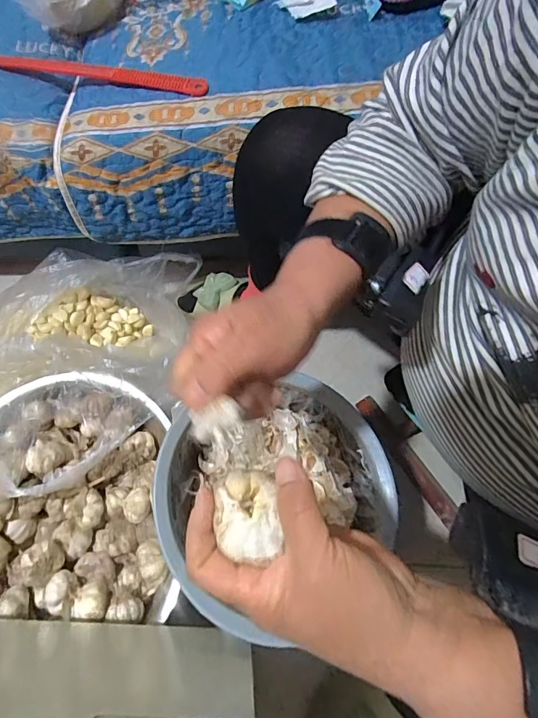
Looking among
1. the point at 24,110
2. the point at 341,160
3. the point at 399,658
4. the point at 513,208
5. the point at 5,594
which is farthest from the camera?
the point at 5,594

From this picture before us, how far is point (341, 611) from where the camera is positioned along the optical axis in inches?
8.82

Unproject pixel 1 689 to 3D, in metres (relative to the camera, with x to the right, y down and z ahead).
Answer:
(-0.300, 0.348, 0.495)

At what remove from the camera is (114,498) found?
2.041ft

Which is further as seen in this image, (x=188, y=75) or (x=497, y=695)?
(x=188, y=75)

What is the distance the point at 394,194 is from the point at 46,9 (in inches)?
20.87

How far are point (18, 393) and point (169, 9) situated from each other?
1.976 feet

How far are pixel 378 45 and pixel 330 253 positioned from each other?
1.223 ft

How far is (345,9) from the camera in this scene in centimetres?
47.1

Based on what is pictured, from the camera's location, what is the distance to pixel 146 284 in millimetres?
689

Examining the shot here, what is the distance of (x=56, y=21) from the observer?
1.461 ft

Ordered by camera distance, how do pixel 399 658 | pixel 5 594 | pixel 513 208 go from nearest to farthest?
pixel 399 658
pixel 513 208
pixel 5 594

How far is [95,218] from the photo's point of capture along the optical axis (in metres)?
0.54

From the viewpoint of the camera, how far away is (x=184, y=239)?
24.78 inches

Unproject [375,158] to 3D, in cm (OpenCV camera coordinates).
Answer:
(8.0, -15.8, 30.3)

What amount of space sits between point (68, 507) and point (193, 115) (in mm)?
569

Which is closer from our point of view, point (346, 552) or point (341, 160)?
point (346, 552)

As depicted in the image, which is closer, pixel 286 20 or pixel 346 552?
pixel 346 552

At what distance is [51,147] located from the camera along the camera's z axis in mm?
457

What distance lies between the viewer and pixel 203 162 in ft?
1.60

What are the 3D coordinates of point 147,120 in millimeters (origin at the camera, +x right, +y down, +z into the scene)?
(-154, -302, 446)

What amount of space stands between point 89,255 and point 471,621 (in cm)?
72.4

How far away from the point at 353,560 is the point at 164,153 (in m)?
0.46
